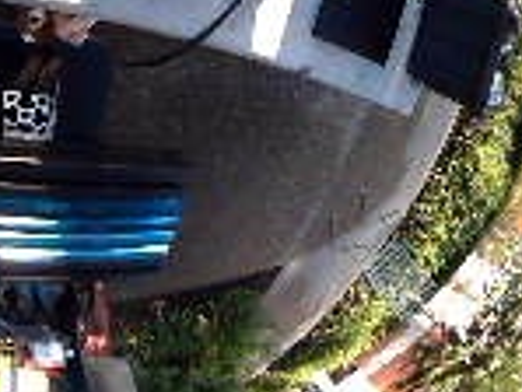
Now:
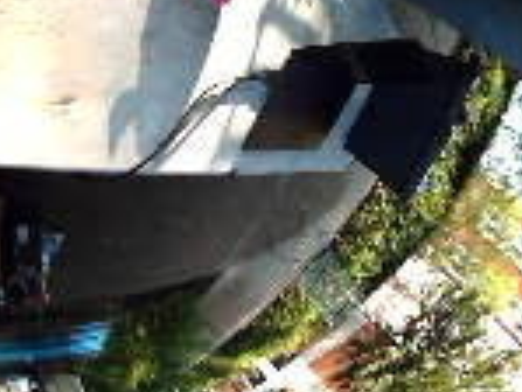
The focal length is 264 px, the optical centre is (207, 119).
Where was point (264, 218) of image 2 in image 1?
[325, 201]
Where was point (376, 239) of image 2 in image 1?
[439, 230]
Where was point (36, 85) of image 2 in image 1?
out of view
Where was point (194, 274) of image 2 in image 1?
[253, 270]
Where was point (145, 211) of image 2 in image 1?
[202, 182]
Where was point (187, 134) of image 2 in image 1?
out of view
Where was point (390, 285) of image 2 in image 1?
[451, 287]
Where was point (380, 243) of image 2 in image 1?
[442, 233]
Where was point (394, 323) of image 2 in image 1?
[458, 323]
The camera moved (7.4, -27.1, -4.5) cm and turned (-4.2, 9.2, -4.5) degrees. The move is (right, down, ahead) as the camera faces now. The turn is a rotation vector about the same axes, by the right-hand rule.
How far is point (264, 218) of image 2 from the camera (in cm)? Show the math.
Match in image 1: (325, 201)
Lens distortion: too large to triangulate
Depth by eye ≈ 205.4 cm
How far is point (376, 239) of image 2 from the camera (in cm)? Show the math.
Match in image 1: (439, 230)
Lens distortion: too large to triangulate
Depth by eye ≈ 363.1 cm
